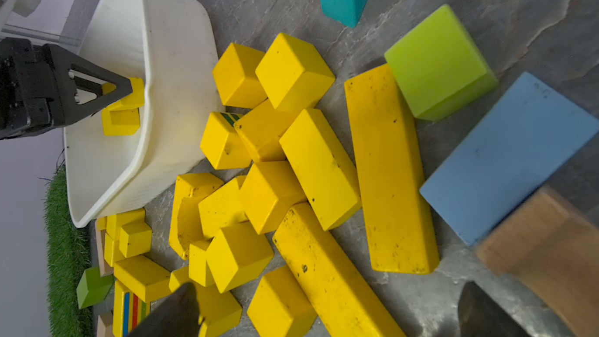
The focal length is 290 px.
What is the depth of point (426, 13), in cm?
14.6
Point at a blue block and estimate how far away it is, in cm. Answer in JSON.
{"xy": [534, 129], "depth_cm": 10.4}
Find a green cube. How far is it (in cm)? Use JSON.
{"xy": [443, 74], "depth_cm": 11.1}
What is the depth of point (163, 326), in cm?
7.9
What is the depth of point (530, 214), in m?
0.092
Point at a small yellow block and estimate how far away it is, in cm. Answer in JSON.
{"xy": [316, 153], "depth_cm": 16.8}
